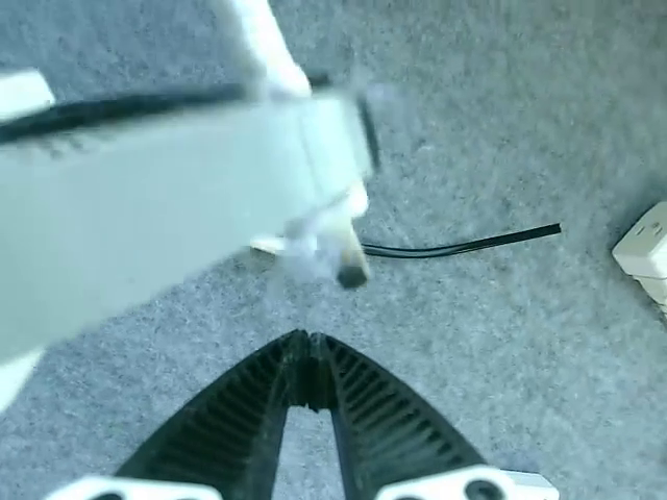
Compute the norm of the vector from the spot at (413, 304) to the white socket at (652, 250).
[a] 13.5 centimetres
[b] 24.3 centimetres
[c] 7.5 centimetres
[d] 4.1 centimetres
a
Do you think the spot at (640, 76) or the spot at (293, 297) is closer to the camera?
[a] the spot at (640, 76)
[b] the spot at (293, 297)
b
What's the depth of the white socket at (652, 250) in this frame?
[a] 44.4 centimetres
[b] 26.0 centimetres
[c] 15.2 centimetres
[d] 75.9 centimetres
b
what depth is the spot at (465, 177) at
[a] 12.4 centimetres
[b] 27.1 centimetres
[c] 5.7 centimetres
b
